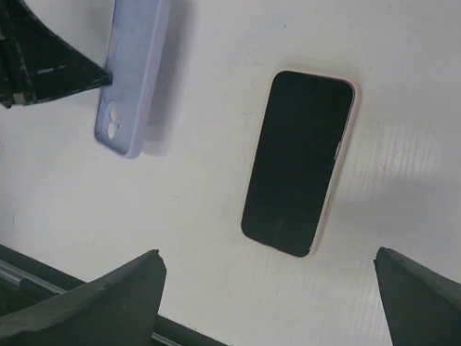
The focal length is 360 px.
1. The lavender case seen at (143, 6) or the phone seen at (308, 108) — which is the hand nearer to?
phone
